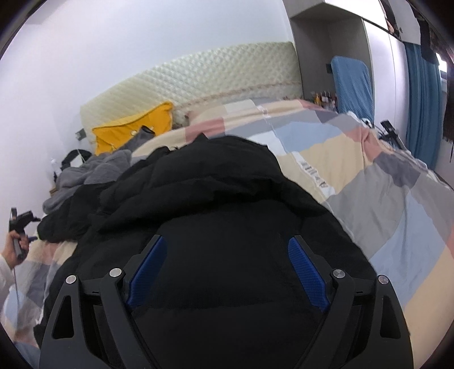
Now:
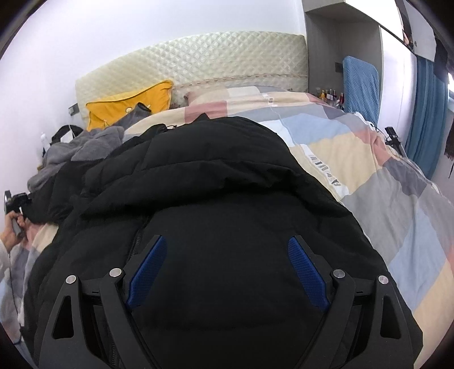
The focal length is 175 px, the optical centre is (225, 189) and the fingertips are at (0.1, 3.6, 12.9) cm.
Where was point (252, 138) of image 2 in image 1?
[239, 154]
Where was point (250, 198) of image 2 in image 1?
[238, 206]
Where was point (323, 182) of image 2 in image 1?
[307, 186]
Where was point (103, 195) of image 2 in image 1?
[117, 212]
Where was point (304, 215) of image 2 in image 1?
[286, 217]
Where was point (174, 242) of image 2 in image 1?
[176, 247]
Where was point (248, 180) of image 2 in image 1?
[235, 191]
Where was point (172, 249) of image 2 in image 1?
[173, 253]
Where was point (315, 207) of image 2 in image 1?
[299, 209]
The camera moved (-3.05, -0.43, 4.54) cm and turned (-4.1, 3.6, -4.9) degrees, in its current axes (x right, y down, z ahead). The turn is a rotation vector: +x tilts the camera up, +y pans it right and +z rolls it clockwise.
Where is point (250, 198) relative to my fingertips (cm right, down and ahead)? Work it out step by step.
In image 1: (238, 206)
Lens distortion: small
With the camera's turn undone = (238, 206) rotated by (4.1, -3.6, 4.9) degrees = (226, 194)
Shift in x = 226 - 250 = -24 px
Pixels from centre = 226 - 225 = 1 px
Depth = (focal length × move right - pixels from centre × move ahead) / shift = (175 × (-3.05) - 1 × 4.54) / (-24) = (-533.75 - 4.54) / (-24) = -538.29 / (-24) = 22.4 cm
Right of the camera = (x - centre x) × depth / focal length = (250 - 225) × 22.4 / 175 = 3.2 cm
Down from the camera = (y - centre y) × depth / focal length = (198 - 189) × 22.4 / 175 = 1.2 cm
From the fingertips = (right, down, depth) - fingertips = (3.2, 1.2, 22.4) - (0.1, 3.6, 12.9) = (3.1, -2.4, 9.5) cm
Between the fingers? no
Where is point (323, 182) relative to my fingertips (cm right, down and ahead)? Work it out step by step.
In image 1: (307, 186)
Lens distortion: too large to triangulate
Depth ≈ 31.0 cm
Right of the camera ≈ 19.5 cm
Down from the camera ≈ -1.3 cm
From the fingertips = (right, down, depth) - fingertips = (19.5, -1.3, 31.0) - (0.1, 3.6, 12.9) = (19.4, -4.9, 18.1) cm
Between the fingers? no
